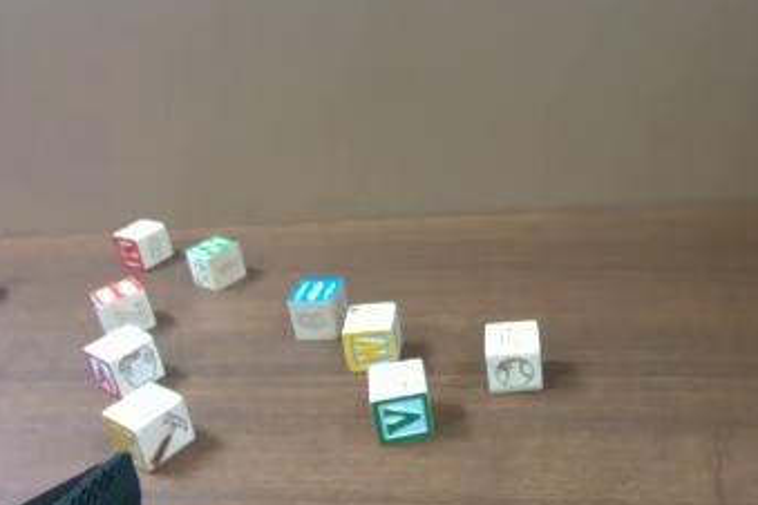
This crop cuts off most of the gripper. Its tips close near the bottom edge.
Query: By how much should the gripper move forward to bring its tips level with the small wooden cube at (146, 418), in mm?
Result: I'd say 223 millimetres.
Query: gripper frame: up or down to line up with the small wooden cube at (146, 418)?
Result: Move the gripper down.
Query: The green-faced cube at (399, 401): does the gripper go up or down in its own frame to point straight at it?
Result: Go down.
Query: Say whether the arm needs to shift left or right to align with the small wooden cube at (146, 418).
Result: Should be left.
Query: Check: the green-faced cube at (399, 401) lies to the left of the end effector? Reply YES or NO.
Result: YES
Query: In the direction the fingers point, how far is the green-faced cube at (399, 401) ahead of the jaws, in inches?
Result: 9.0 inches forward.
